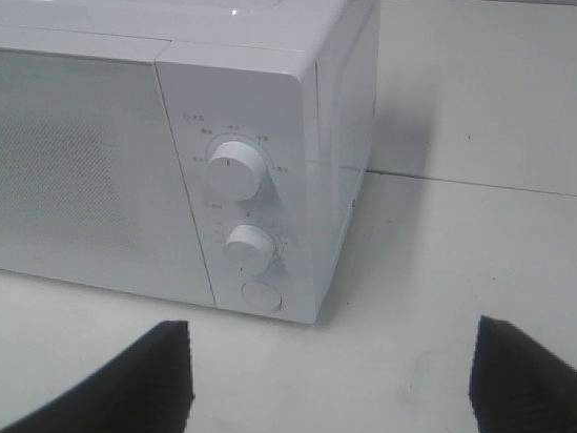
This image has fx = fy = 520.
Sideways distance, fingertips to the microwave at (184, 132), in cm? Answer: Centering the tool tip on the microwave at (184, 132) calls for a sideways translation of 9.2 cm to the left.
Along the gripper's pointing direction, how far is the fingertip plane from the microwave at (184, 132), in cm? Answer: The approach-axis offset between the TCP and the microwave at (184, 132) is 24.9 cm.
